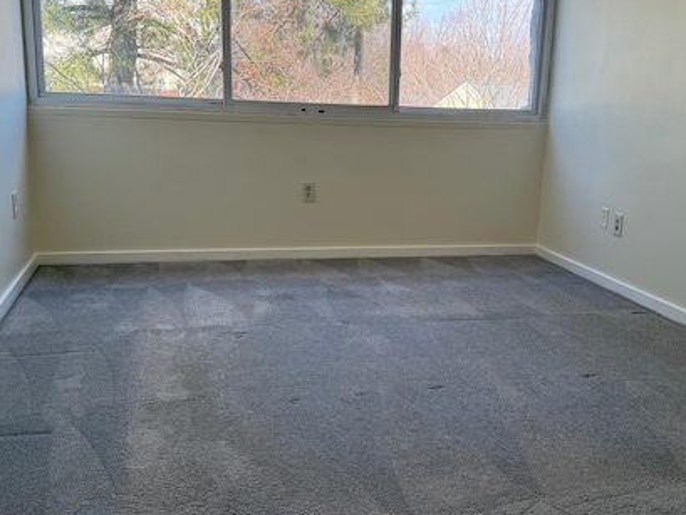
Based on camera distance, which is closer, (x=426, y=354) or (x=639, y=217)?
(x=426, y=354)

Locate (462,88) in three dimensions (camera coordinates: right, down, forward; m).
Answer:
(0.75, -1.06, 4.12)

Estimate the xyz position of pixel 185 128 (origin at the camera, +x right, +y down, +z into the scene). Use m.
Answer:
(-0.88, -0.73, 3.84)

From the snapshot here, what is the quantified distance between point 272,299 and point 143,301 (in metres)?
0.60

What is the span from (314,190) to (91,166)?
124 centimetres

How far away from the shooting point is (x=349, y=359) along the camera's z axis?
2.54 metres

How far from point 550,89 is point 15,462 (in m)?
3.53

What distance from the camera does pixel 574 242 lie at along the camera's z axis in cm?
393

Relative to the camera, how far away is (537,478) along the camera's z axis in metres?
1.75

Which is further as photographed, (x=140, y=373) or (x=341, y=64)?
(x=341, y=64)

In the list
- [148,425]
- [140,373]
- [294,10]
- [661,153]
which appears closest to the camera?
[148,425]

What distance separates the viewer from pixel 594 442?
193 centimetres

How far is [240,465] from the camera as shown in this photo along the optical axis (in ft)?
5.98

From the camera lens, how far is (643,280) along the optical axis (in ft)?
10.9

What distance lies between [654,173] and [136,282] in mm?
2681

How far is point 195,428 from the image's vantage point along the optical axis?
6.64 ft

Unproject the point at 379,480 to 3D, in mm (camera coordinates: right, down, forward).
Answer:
(99, 582, 1749)

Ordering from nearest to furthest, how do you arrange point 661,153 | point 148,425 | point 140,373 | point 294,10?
1. point 148,425
2. point 140,373
3. point 661,153
4. point 294,10

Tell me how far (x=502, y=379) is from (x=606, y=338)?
72 centimetres

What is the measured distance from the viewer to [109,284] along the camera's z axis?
3509 millimetres

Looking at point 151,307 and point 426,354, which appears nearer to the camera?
point 426,354

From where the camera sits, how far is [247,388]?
2.30 metres

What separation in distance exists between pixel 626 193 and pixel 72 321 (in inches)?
108
